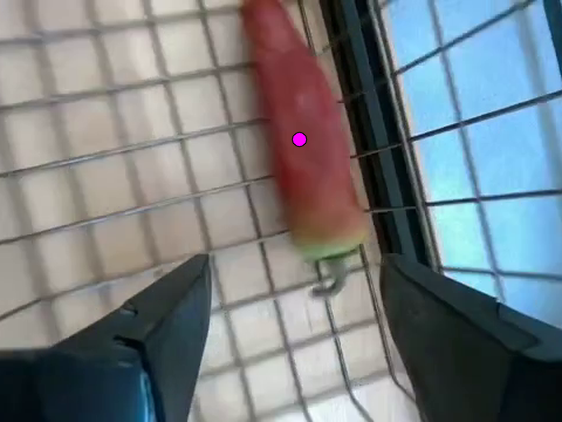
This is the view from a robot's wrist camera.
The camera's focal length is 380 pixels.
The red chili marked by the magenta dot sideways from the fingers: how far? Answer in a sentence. The left-right offset of the red chili marked by the magenta dot with respect to the end effector is 0.3 inches to the right.
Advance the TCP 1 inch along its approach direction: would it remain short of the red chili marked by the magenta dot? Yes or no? yes
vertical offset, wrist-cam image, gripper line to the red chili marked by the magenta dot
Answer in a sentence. In the tool frame, the red chili marked by the magenta dot's up/down displacement from the approach line is 1.1 inches up.
